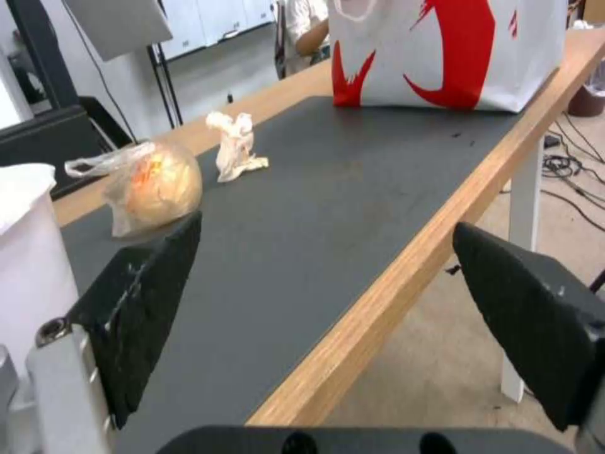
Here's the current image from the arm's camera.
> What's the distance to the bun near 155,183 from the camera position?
Around 32.0 centimeters.
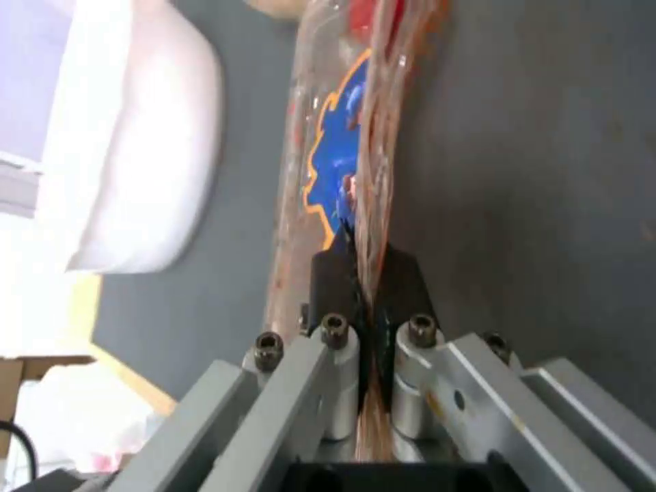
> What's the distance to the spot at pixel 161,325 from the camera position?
Around 31.6 centimeters.
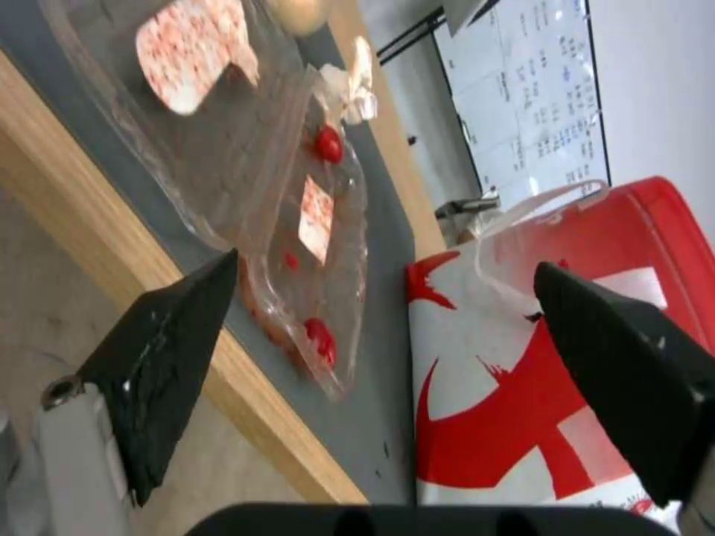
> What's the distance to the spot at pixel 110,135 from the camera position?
Around 15.7 centimeters.
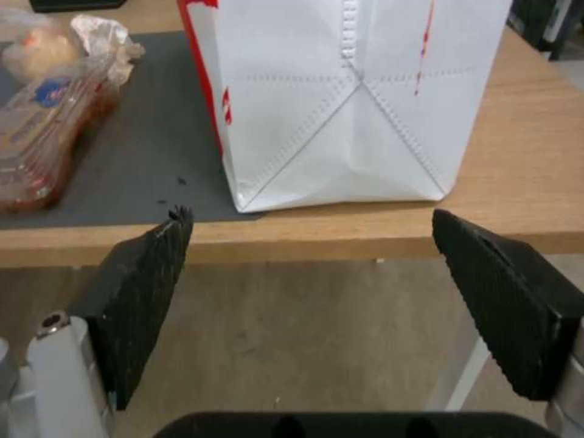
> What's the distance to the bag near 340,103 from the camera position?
Around 22.0 centimeters.
